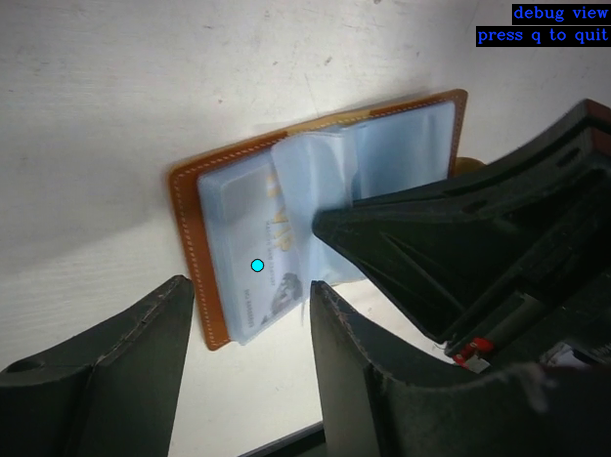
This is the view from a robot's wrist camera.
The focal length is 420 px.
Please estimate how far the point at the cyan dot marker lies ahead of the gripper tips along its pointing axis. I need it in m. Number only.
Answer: 0.038
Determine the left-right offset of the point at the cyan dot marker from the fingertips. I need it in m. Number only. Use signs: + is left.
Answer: -0.002
